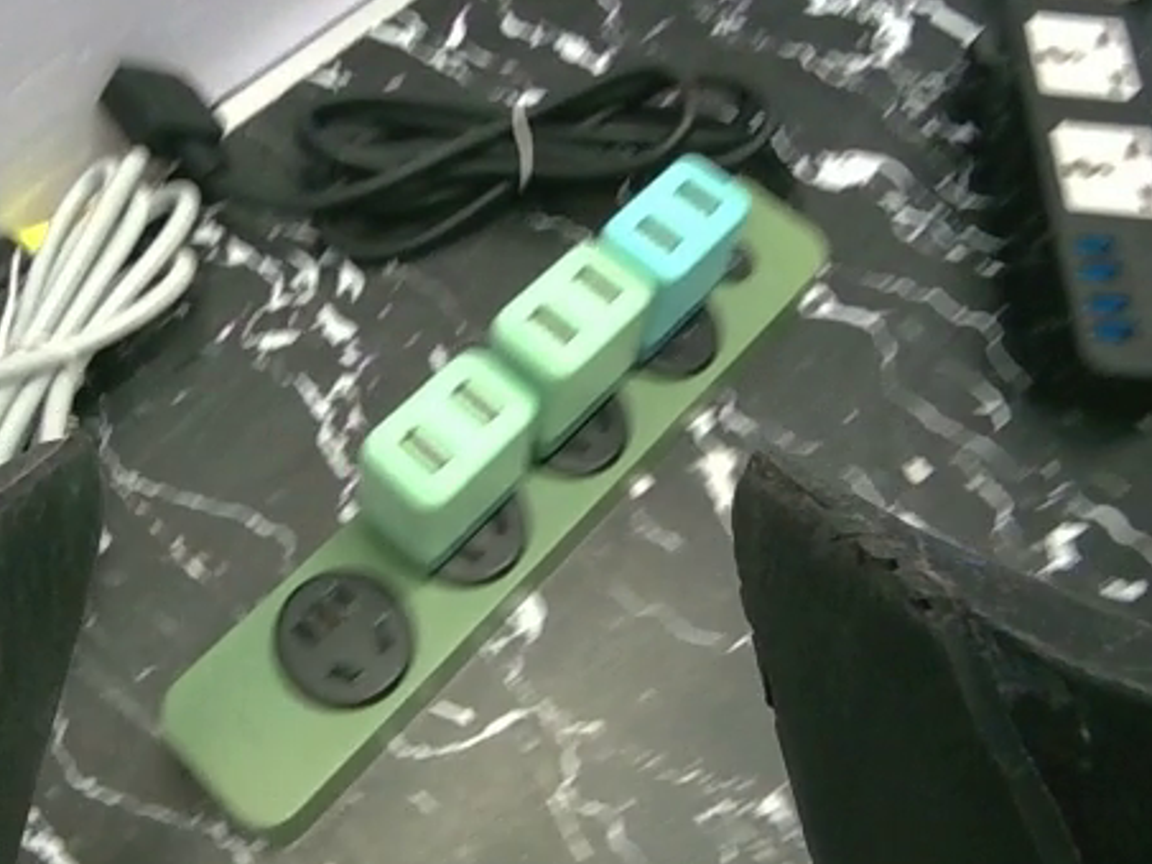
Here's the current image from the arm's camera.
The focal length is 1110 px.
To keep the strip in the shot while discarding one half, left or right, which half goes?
right

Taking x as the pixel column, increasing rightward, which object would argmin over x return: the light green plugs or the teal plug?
the light green plugs

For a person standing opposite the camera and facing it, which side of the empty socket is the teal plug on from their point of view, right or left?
left

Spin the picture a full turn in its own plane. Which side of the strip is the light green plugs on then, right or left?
right

